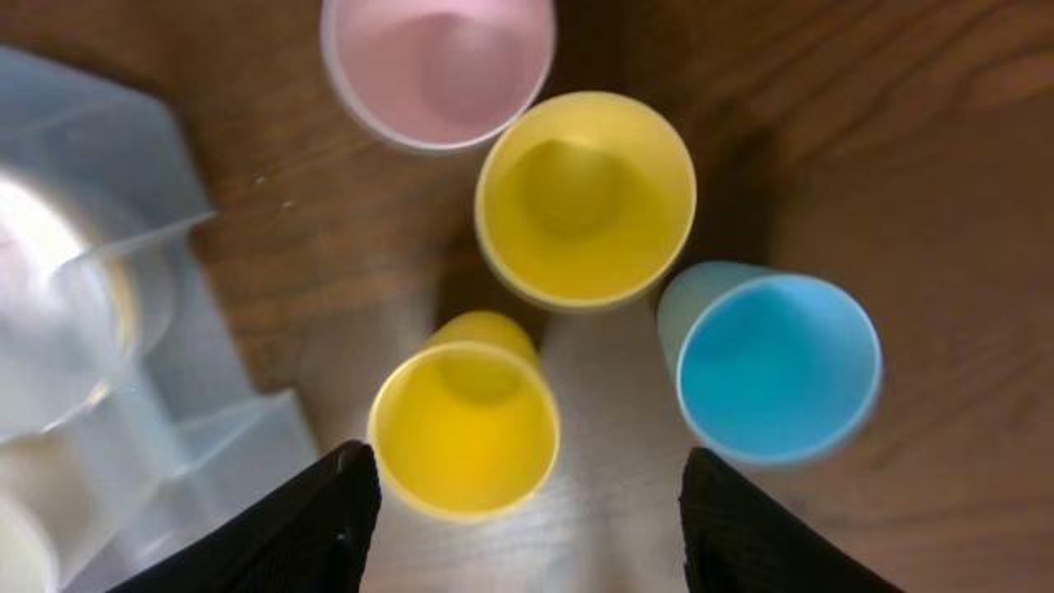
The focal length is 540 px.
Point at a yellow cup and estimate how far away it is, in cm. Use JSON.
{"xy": [587, 180], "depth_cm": 26.5}
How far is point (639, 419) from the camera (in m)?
0.298
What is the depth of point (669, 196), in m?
0.204
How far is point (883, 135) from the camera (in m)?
0.259
